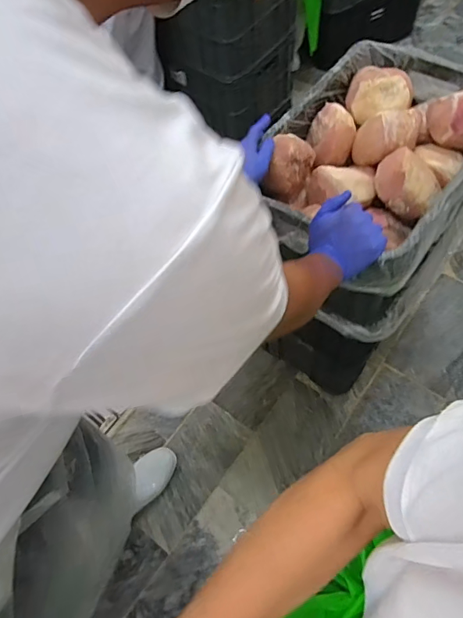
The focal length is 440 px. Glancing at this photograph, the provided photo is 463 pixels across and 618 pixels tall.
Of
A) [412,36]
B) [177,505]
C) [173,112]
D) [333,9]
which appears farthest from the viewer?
[412,36]

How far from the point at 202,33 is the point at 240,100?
22.7cm

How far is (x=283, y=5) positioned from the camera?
4.065 ft

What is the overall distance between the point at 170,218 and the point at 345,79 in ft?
3.03

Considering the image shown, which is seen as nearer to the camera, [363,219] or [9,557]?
[9,557]

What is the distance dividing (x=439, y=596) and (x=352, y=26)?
2.09m

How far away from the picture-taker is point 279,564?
0.28m

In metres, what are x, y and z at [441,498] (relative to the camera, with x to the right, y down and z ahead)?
(0.103, 0.093, 0.215)

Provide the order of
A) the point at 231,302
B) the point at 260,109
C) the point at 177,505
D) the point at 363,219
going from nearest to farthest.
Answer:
the point at 231,302 → the point at 363,219 → the point at 177,505 → the point at 260,109

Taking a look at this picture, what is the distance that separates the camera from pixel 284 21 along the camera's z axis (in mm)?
1288

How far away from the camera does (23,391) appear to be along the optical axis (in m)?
0.21

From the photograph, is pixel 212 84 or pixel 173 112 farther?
pixel 212 84

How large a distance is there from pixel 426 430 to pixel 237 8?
123.2 cm

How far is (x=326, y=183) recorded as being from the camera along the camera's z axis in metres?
0.81

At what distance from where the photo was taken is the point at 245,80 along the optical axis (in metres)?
1.32

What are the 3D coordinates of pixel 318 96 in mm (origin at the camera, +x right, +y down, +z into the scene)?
(177, -434, 894)

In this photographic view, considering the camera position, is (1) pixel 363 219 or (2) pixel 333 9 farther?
(2) pixel 333 9

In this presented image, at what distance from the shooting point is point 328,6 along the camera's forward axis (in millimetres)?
1677

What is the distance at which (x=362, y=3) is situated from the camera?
1.74 metres

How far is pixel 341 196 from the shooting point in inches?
27.34

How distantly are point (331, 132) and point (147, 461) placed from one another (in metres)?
0.93

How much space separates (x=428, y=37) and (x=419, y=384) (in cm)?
152.3

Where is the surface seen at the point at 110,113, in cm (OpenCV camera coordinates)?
(-4.7, -7.6, 17.0)
